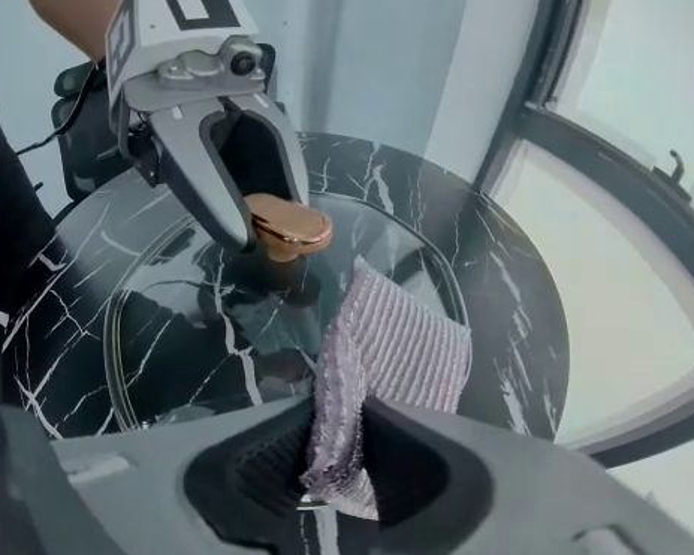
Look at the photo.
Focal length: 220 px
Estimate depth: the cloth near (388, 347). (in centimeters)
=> roughly 11.7 centimeters
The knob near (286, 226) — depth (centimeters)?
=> roughly 12.9 centimeters
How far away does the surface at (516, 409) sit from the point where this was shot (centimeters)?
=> roughly 13.1 centimeters
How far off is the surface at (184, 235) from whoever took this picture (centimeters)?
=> roughly 21.4 centimeters
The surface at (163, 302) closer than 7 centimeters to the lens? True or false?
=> false
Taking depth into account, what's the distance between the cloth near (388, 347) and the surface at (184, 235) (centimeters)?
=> roughly 23.7 centimeters
